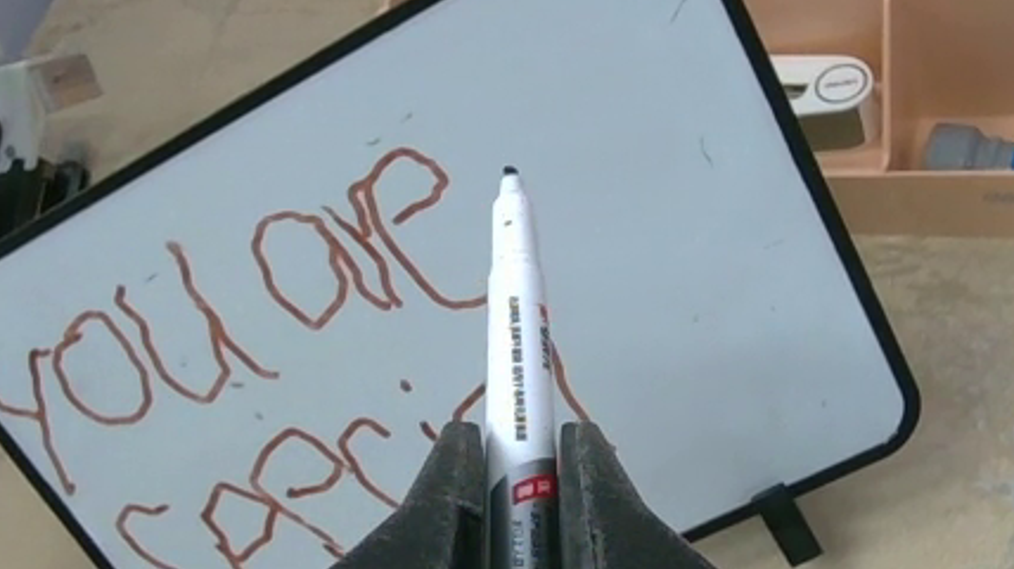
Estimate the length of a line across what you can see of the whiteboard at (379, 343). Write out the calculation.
True size ≈ 29.5 cm
Edges: (47, 500), (802, 144)
Size in pixels = √((802 - 47)² + (500 - 144)²) = 835 px
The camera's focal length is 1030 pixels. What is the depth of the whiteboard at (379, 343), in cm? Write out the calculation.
Depth = focal length × true size / size in pixels = 1030 × 29.5 / 835 = 36.4 cm
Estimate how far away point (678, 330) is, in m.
0.34
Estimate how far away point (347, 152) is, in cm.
32.8
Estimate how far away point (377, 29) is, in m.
0.32
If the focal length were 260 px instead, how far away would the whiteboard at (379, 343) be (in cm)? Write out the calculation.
Depth = focal length × true size / size in pixels = 260 × 29.5 / 835 = 9.2 cm
